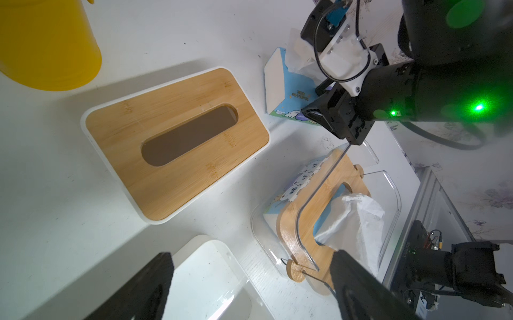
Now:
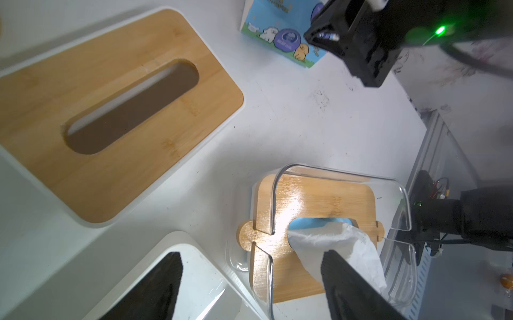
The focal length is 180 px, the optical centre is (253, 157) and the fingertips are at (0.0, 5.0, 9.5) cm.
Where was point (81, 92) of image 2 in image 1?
[157, 121]
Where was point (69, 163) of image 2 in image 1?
[142, 171]
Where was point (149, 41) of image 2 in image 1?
[207, 89]
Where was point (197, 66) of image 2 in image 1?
[237, 110]
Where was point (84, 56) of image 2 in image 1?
[163, 96]
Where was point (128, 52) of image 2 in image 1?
[192, 95]
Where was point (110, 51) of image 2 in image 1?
[180, 94]
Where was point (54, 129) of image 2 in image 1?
[136, 144]
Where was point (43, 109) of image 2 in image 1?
[132, 130]
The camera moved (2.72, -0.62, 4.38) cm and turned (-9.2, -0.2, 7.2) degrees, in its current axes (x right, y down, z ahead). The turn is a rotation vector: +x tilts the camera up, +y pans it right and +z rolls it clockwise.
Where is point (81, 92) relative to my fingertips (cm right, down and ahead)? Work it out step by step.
Match in image 1: (157, 121)
Lens distortion: small
With the camera's turn undone = (157, 121) rotated by (9.2, 0.2, -7.2) degrees = (148, 103)
Parallax in x = 148 - 81 = 67 px
Pixels from centre = 148 - 253 = -105 px
Depth = (focal length * move right - pixels from centre * move ahead) / parallax = (180 * 2.72 - (-105) * 4.38) / 67 = (489.6 - (-459.9)) / 67 = 949.5 / 67 = 14.2 cm
Right of the camera ~ -13.6 cm
Down from the camera ~ -4.8 cm
Offset = (right, down, depth) - fingertips = (-13.6, -4.8, 14.2) - (0.0, 5.0, 9.5) = (-13.6, -9.8, 4.7) cm
Between the fingers? no
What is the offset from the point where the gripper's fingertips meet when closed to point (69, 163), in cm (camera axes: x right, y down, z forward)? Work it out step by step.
Match in image 1: (142, 171)
Lens distortion: small
With the camera's turn undone = (142, 171) rotated by (9.2, 0.2, -7.2) degrees = (144, 156)
Parallax in x = 144 - 69 = 75 px
Pixels from centre = 144 - 253 = -109 px
Depth = (focal length * move right - pixels from centre * move ahead) / parallax = (180 * 2.72 - (-109) * 4.38) / 75 = (489.6 - (-477.42)) / 75 = 967.02 / 75 = 12.9 cm
Right of the camera = (x - centre x) * depth / focal length = (69 - 253) * 12.9 / 180 = -13.2 cm
Down from the camera = (y - centre y) * depth / focal length = (163 - 157) * 12.9 / 180 = 0.4 cm
Offset = (right, down, depth) - fingertips = (-13.2, 0.4, 12.9) - (0.0, 5.0, 9.5) = (-13.2, -4.6, 3.4) cm
Between the fingers? no
